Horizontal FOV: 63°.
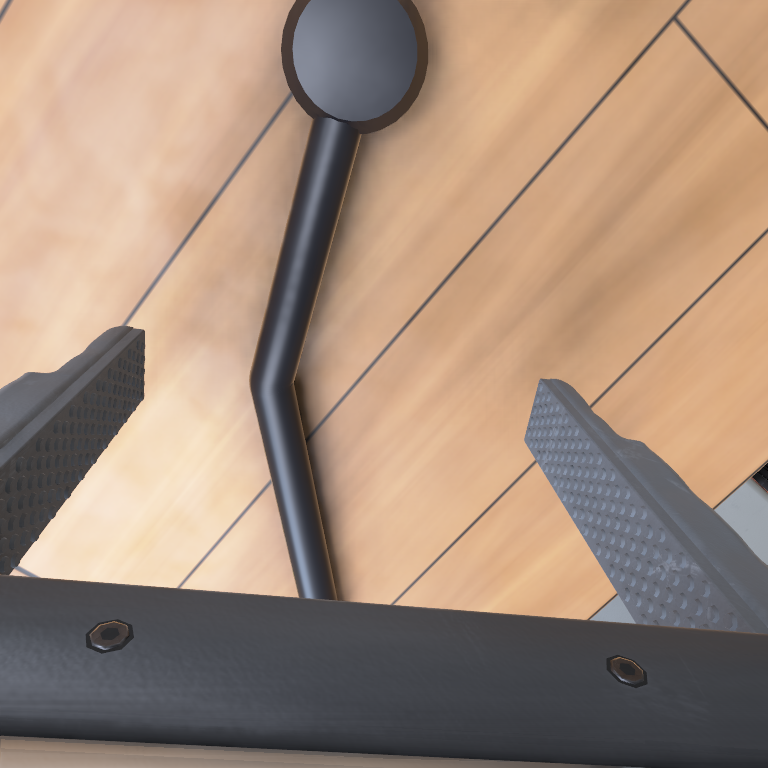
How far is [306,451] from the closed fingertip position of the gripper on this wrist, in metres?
0.042

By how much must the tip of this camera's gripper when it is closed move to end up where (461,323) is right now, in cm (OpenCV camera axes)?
(4.2, -2.4, 2.7)

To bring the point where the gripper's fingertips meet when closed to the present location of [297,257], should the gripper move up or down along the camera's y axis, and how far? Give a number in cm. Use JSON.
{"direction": "up", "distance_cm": 4.2}

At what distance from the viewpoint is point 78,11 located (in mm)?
191

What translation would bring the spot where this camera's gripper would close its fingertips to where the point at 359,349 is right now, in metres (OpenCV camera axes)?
(0.004, -0.014, 0.028)

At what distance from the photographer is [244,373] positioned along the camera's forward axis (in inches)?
9.32

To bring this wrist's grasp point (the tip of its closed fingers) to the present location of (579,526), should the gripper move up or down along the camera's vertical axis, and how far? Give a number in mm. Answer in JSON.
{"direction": "down", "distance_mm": 37}

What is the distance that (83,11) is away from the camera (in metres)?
0.191

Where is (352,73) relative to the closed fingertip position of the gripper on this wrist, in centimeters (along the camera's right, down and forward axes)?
(0.4, -9.1, -2.7)

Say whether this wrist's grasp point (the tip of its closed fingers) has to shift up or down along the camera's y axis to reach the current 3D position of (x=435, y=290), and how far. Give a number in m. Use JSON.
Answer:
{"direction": "up", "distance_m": 0.036}

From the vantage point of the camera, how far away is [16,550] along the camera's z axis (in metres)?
0.123

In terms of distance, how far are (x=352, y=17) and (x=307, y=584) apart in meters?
0.202

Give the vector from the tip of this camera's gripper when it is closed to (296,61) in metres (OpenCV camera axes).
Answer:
(-0.012, -0.094, -0.027)

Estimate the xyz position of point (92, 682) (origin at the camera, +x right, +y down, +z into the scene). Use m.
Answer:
(-0.028, 0.029, 0.061)

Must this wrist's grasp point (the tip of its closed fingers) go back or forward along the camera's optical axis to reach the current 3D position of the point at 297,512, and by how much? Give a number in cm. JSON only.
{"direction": "forward", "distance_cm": 3.2}

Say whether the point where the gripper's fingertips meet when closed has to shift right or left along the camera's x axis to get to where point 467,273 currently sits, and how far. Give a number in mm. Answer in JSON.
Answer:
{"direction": "right", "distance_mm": 43}

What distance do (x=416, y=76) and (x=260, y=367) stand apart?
0.105 meters

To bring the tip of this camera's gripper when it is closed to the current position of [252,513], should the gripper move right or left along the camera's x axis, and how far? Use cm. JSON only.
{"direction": "left", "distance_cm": 4.2}

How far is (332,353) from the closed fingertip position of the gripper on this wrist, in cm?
3.2
